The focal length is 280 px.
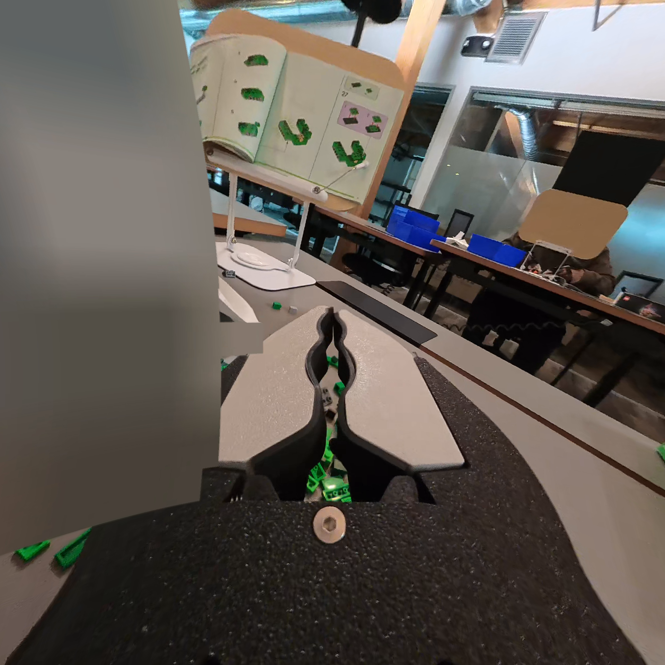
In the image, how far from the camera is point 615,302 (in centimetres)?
145.7

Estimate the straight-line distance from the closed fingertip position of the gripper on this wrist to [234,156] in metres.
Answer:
0.45

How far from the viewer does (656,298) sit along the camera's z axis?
104.17 inches

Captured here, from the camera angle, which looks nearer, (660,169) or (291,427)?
(291,427)

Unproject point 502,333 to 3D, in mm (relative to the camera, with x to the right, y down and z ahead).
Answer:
(924, 3, 1514)

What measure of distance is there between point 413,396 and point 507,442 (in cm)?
2.4

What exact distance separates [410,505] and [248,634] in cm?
3.1

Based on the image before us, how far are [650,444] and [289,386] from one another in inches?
23.34

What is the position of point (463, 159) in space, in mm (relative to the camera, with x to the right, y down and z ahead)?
(1609, -2128, 3425)

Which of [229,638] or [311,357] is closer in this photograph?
[229,638]

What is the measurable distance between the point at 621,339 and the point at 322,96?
155.5 centimetres

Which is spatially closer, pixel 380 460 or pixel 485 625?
pixel 485 625

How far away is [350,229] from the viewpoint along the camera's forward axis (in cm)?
222.6

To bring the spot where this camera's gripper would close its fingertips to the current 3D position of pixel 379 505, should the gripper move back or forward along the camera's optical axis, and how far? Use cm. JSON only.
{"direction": "back", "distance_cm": 9.1}

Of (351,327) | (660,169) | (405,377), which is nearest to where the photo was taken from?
(405,377)

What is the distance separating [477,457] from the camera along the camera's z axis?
6.5 cm

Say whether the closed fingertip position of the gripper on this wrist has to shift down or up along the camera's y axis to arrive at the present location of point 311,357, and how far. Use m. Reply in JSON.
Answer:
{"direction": "down", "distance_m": 0.018}

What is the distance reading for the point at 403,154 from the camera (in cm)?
400.3

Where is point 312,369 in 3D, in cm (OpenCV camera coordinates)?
(-0.7, 1.2, 9.2)

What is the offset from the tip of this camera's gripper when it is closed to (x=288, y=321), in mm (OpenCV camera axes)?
(-62, -5, 245)

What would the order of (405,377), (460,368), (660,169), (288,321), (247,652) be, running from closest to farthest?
(247,652) → (405,377) → (288,321) → (460,368) → (660,169)

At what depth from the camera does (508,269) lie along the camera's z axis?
1.38 m

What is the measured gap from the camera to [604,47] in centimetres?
253.2

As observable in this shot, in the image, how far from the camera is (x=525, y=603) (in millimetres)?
41

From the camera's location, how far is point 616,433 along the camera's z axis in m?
0.41

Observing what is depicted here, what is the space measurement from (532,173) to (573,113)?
606mm

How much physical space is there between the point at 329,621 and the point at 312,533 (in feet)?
0.04
